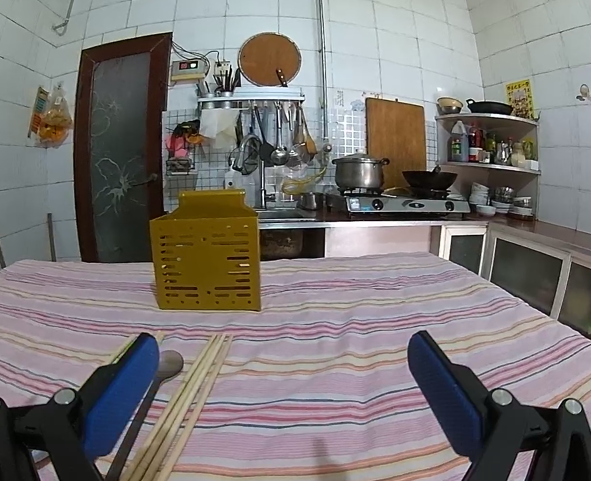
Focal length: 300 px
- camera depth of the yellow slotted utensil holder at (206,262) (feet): 1.3
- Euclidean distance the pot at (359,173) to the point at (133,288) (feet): 3.8
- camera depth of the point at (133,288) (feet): 1.5
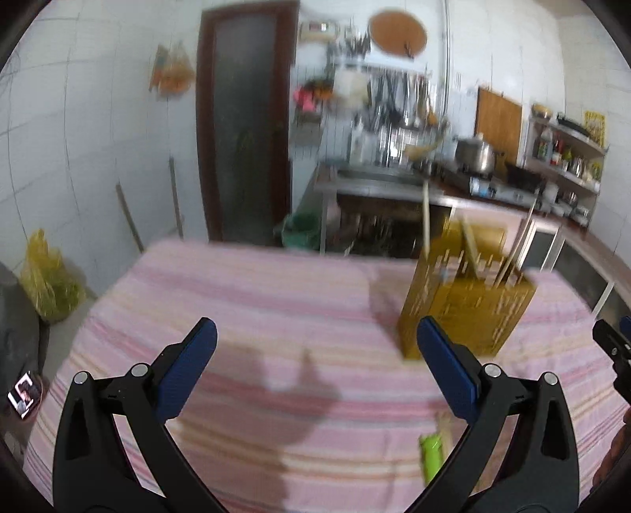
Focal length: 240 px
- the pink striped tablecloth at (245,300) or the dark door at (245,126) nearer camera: pink striped tablecloth
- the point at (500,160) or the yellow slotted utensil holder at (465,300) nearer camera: yellow slotted utensil holder at (465,300)
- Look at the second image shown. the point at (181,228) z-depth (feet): 5.5
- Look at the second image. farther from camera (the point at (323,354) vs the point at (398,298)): point at (398,298)
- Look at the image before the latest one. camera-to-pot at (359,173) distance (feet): 4.5
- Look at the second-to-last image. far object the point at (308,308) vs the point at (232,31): point at (232,31)
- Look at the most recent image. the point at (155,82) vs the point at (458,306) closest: point at (458,306)
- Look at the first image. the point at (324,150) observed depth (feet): 5.4
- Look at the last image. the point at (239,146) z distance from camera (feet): 4.6
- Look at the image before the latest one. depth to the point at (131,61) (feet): 4.7
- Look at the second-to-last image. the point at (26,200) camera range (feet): 4.1
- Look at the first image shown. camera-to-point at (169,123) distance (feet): 5.0
